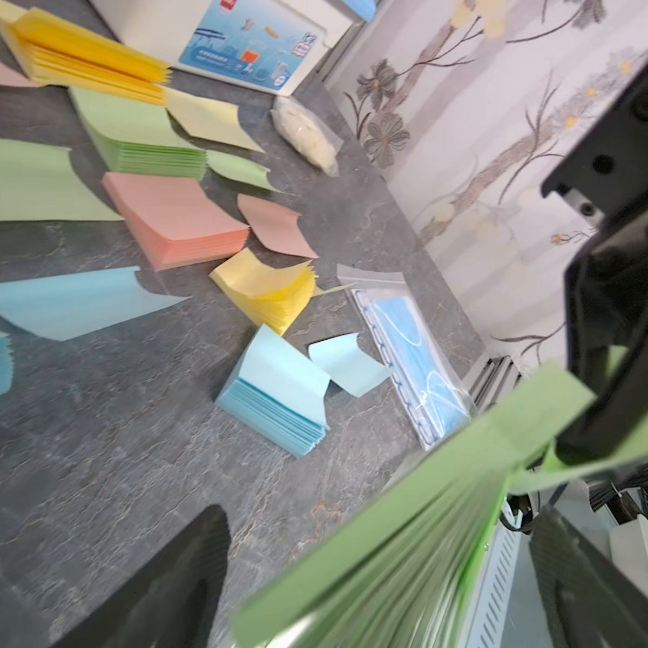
How wide should I open the fingers to get around the blue page at (59, 306)? Round it.
Answer: approximately 0.04 metres
Need the farther of the blue page at (59, 306) and the pink page at (271, 219) from the camera.
Answer: the pink page
If you measured straight from the blue page at (59, 306) to the green page at (1, 179) with a ruler, what would you get? Round it.
Answer: approximately 0.08 metres
